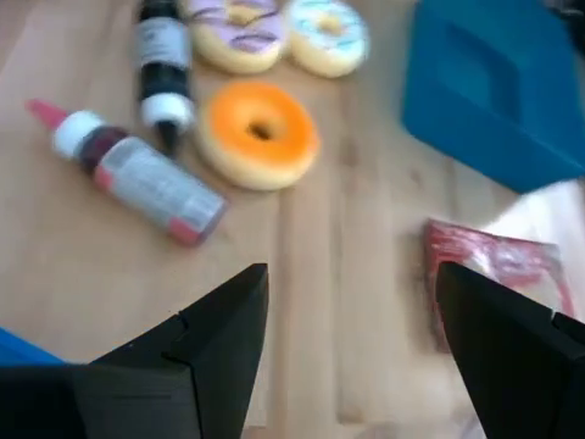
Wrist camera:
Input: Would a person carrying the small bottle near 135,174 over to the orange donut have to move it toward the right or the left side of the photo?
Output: right
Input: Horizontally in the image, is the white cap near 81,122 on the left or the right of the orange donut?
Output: left
